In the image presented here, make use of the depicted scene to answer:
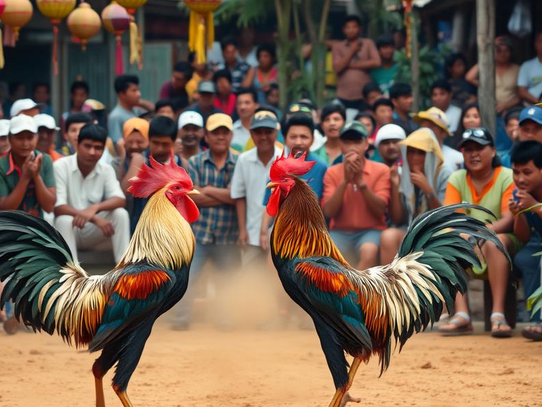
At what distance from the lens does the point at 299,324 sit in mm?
10907

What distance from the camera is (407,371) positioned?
318 inches

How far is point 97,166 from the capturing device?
35.9 ft

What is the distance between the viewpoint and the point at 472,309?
1096cm

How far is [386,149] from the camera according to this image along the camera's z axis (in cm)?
1113

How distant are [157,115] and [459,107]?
385 cm

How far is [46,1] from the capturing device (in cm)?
1187

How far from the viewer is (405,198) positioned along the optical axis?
1069 cm

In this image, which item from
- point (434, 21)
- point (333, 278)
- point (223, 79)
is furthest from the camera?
point (434, 21)

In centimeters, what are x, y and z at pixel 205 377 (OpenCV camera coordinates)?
(-50, 133, 795)

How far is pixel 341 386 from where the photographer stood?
5804mm

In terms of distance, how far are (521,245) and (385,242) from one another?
1.30 metres

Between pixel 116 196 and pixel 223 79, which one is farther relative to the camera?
pixel 223 79

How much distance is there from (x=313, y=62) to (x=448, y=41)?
300 cm

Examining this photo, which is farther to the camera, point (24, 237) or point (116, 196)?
point (116, 196)

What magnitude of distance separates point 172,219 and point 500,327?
179 inches

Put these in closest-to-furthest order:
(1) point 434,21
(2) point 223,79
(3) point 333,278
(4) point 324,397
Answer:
(3) point 333,278 < (4) point 324,397 < (2) point 223,79 < (1) point 434,21

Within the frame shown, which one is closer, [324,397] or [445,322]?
[324,397]

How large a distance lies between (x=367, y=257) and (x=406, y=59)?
6573mm

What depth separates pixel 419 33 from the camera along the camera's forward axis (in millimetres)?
18632

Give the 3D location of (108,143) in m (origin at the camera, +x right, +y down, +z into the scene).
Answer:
(-2.01, -0.74, 12.83)

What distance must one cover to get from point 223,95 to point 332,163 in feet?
8.97

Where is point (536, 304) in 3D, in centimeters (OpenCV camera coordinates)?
(213, 81, 845)
